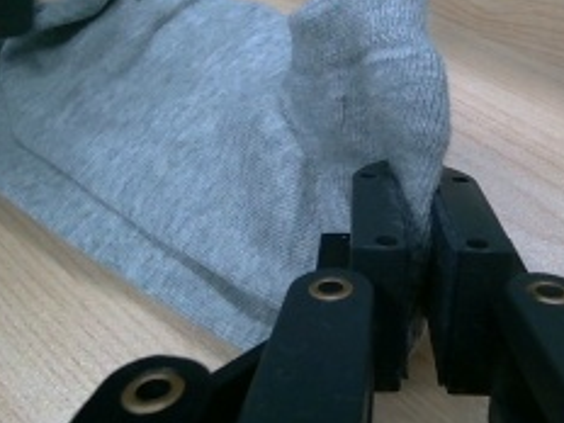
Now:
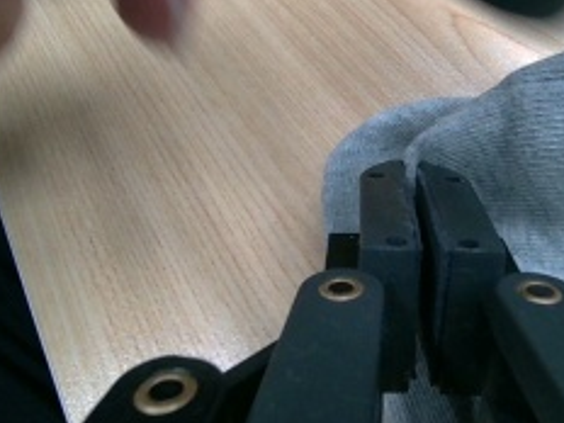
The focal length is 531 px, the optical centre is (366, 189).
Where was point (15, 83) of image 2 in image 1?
out of view
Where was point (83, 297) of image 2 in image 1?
out of view
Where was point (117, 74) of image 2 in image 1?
out of view
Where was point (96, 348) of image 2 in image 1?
out of view
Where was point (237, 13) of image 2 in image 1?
out of view
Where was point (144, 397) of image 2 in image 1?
on the gripper
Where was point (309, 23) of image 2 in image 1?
out of view
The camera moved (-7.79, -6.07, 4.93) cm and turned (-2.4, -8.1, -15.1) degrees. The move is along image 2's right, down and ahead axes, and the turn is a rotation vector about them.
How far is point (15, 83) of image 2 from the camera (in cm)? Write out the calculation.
Match in image 1: out of view, so can't triangulate
Depth by eye ~ 16.8 cm
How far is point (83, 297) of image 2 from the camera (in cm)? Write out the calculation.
Match in image 1: out of view, so can't triangulate
Depth by eye ~ 12.4 cm
